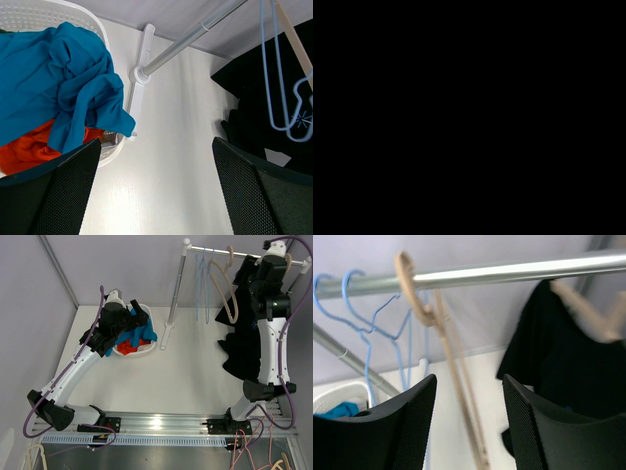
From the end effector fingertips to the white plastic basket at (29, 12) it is 0.415 meters.
